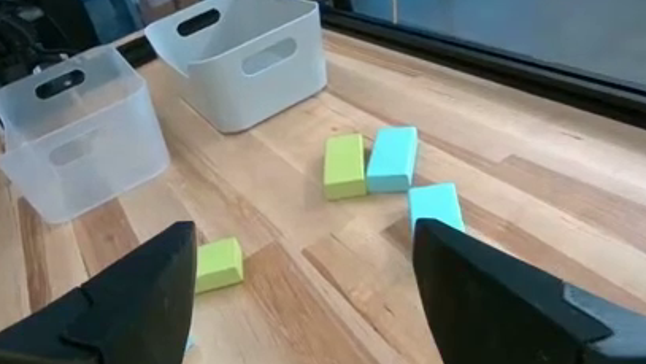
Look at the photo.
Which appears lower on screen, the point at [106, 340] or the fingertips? the point at [106, 340]
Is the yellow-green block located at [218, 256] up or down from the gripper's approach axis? down
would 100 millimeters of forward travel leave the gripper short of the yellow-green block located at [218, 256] yes
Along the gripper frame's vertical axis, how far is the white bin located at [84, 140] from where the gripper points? 3.3 inches down
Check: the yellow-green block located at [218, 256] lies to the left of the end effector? yes
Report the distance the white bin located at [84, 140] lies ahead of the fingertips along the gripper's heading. 12.0 inches
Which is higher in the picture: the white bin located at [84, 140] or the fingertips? the white bin located at [84, 140]
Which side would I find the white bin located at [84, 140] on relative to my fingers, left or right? left
